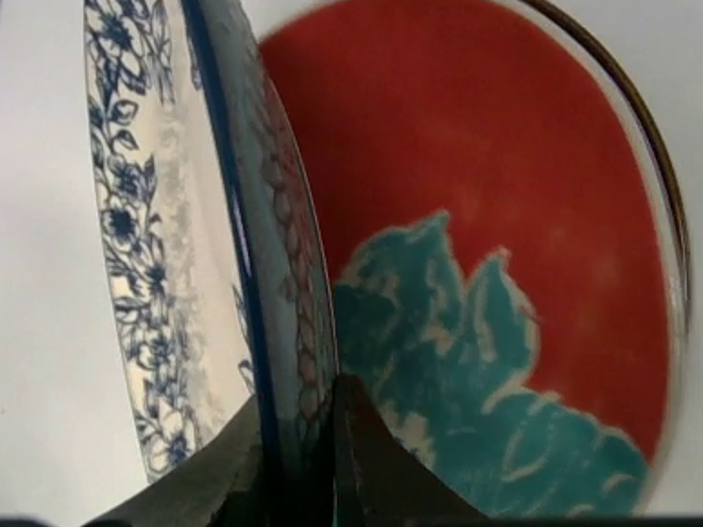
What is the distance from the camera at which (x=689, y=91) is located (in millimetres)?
203

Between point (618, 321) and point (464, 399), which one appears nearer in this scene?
point (618, 321)

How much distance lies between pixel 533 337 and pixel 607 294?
23 millimetres

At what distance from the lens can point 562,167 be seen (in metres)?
0.182

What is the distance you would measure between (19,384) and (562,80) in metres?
0.419

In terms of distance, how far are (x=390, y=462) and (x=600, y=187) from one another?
0.107m

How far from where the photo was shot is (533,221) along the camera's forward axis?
0.187m

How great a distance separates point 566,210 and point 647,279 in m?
0.026

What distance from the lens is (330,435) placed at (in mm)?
125

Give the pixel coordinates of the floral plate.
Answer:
(145, 223)

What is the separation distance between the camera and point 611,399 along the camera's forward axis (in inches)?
6.88

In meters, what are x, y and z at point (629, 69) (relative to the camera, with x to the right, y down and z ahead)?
(0.082, -0.057, 0.215)

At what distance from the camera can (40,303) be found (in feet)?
1.484

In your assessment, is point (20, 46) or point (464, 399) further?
point (20, 46)

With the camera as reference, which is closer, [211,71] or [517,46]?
[211,71]

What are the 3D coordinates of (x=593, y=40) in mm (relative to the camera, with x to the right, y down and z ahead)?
(73, -67, 221)

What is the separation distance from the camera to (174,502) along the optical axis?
0.081 meters

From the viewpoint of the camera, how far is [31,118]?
470 millimetres
